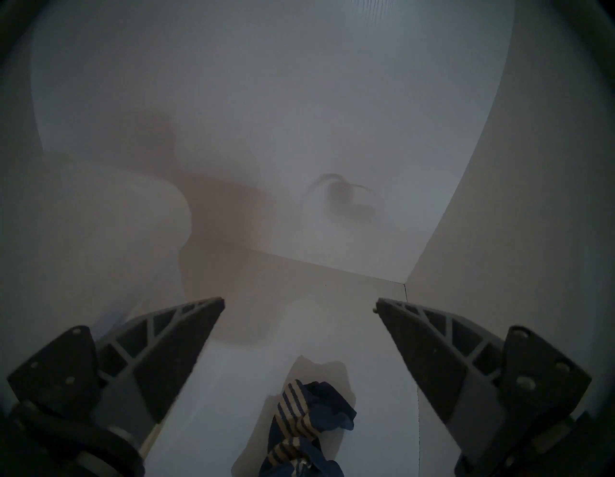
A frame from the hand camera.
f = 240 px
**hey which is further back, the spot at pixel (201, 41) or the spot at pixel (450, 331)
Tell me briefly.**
It would be the spot at pixel (201, 41).

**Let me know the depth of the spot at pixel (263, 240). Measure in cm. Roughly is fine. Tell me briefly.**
Its depth is about 48 centimeters.

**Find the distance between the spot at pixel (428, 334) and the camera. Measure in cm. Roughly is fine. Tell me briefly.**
Estimated at 7 centimeters.

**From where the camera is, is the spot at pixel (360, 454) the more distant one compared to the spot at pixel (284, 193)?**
no

